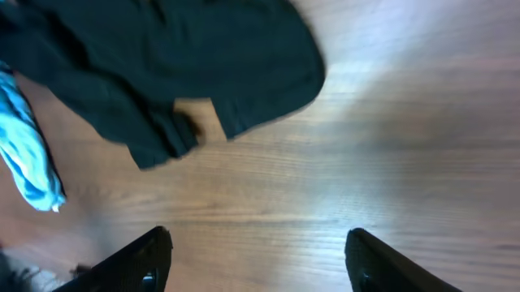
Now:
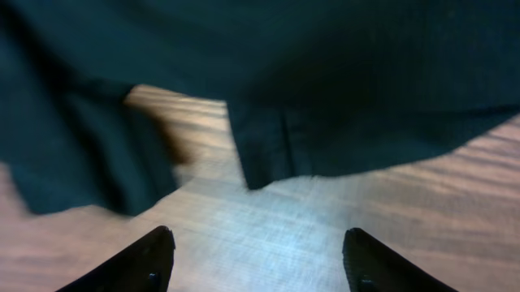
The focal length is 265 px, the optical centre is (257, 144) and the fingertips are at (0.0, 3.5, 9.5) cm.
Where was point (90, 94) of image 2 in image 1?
[157, 110]
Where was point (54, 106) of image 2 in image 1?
[143, 116]
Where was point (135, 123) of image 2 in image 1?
[175, 119]
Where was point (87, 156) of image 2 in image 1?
[157, 135]
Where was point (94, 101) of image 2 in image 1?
[159, 113]
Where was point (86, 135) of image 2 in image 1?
[156, 126]
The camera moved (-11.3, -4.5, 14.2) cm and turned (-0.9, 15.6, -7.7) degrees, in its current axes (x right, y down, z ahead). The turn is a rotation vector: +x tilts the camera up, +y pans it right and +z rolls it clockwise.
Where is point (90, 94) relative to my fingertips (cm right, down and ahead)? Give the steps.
Same point in image 1: (157, 110)
Lens distortion: small
Corrected for the turn = (157, 110) rotated by (0.9, -15.6, 7.7) degrees = (69, 79)
Parallax in x = 69 - 90 = -21 px
Pixels from centre = 69 - 257 = -188 px
Depth = (focal length * move right - pixels from centre * move ahead) / parallax = (265 * (-11.3) - (-188) * 14.2) / (-21) = (-2994.5 - (-2669.6)) / (-21) = -324.9 / (-21) = 15.5 cm
Right of the camera = (x - centre x) * depth / focal length = (90 - 257) * 15.5 / 265 = -9.8 cm
Down from the camera = (y - centre y) * depth / focal length = (94 - 144) * 15.5 / 265 = -2.9 cm
From the fingertips = (right, down, depth) - fingertips = (-9.8, -2.9, 15.5) - (0.0, 3.5, 9.5) = (-9.8, -6.4, 6.0) cm
Would closing now pinch that exact spot? no
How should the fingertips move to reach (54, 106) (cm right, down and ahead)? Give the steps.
Same point in image 1: (143, 116)
Lens distortion: small
Corrected for the turn = (143, 116) rotated by (0.9, -15.6, 7.7) degrees = (50, 83)
Parallax in y = 83 - 106 = -23 px
Pixels from centre = 83 - 144 = -61 px
Depth = (focal length * move down - pixels from centre * move ahead) / parallax = (265 * (-4.5) - (-61) * 14.2) / (-23) = (-1192.5 - (-866.2)) / (-23) = -326.3 / (-23) = 14.2 cm
Right of the camera ~ -11.1 cm
Down from the camera ~ -2.1 cm
From the fingertips = (right, down, depth) - fingertips = (-11.1, -2.1, 14.2) - (0.0, 3.5, 9.5) = (-11.1, -5.6, 4.7) cm
Would closing now pinch that exact spot? no
